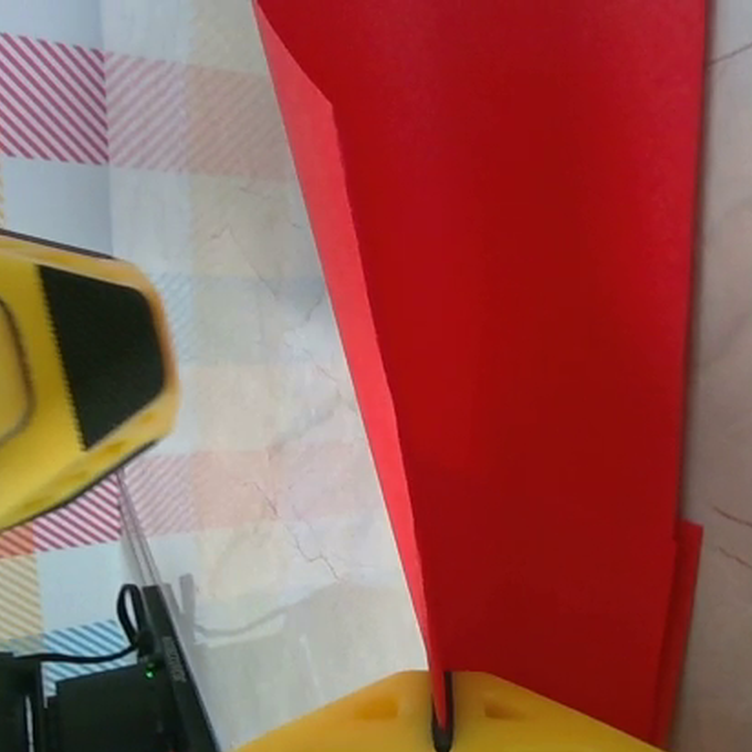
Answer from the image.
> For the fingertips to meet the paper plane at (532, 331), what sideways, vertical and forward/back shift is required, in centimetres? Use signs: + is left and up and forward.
[-1.0, 4.8, 1.1]
